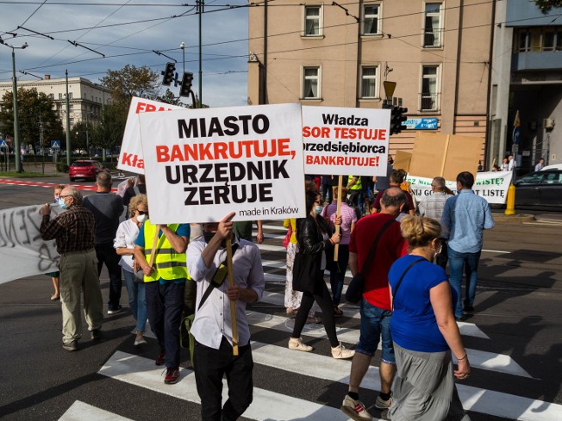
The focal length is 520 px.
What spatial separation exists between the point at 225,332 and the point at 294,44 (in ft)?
91.4

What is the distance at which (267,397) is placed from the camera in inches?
182

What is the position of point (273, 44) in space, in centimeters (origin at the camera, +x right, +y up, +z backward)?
(-44, 940, -2948)

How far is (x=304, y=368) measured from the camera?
17.3 ft

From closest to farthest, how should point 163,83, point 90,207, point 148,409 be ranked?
point 148,409 → point 90,207 → point 163,83

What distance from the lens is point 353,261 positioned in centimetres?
463

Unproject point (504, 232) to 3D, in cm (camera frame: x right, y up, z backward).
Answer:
(635, -62, -1518)

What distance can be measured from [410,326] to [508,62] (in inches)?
1174

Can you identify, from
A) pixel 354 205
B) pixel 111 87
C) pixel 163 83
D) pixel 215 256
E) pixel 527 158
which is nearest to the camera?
pixel 215 256

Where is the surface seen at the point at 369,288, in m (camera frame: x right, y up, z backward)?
(0.72, -0.65, -4.31)

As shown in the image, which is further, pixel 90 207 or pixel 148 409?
pixel 90 207

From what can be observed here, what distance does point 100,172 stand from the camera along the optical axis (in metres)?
6.91

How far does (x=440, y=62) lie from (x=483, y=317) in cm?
2442

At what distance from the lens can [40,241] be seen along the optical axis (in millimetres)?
6112

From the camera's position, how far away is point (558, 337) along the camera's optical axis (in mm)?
6368

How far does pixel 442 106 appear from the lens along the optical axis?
29.0m

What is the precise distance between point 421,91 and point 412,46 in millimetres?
2523

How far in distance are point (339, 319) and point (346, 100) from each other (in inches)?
931

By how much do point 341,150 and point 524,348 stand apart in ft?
10.2

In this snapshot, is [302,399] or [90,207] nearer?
[302,399]

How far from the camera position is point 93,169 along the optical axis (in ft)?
105

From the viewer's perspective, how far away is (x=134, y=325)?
21.5 feet
